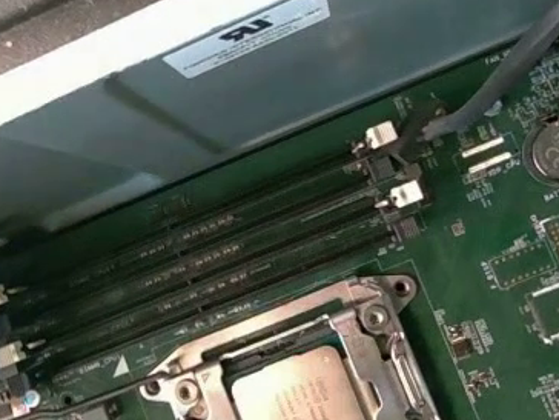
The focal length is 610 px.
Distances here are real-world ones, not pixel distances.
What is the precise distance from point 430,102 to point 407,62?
0.021 m

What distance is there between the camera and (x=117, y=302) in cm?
21.9

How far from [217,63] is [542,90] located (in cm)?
13.8

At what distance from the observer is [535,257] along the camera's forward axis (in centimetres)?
20.7

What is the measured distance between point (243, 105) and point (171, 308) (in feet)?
0.298

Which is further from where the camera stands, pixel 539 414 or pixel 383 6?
pixel 539 414

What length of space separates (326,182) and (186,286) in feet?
0.199

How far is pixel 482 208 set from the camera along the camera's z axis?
0.687 feet

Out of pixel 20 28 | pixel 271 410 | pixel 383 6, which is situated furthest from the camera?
pixel 271 410

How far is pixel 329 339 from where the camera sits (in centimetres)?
20.9

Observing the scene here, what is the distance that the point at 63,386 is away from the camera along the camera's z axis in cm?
22.1

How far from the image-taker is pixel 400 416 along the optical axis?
0.203 metres

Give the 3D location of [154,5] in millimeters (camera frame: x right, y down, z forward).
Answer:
(-14, -23, 67)

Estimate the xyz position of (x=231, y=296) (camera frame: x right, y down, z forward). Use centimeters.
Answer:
(-1.7, 3.0, 21.5)

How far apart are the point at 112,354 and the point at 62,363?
0.061 feet

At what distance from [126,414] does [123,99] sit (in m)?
0.143

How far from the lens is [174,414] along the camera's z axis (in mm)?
216

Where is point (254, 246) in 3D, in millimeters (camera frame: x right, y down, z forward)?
(-9, 13, 214)

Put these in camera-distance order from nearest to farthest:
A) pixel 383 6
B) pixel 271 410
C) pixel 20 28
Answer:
pixel 20 28 < pixel 383 6 < pixel 271 410

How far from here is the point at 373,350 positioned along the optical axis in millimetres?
204

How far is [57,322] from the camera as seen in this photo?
0.220 meters

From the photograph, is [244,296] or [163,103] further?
[244,296]

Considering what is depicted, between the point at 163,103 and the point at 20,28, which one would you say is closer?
the point at 20,28
